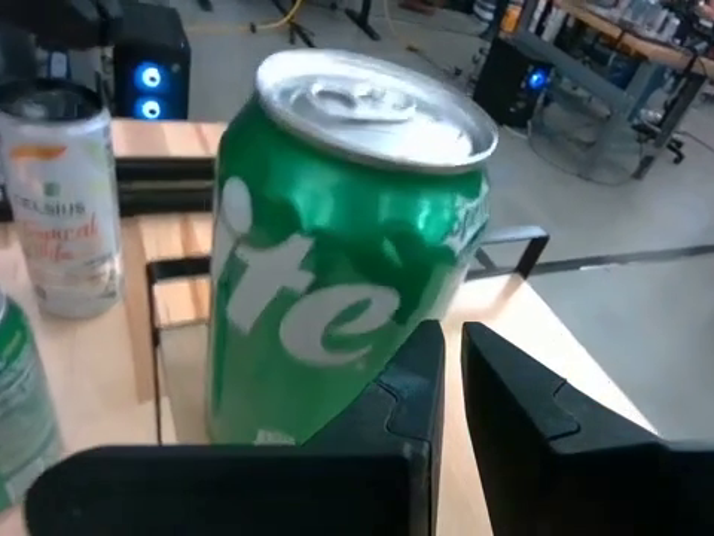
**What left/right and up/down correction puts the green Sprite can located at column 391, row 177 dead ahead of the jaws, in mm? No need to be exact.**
16 left and 38 up

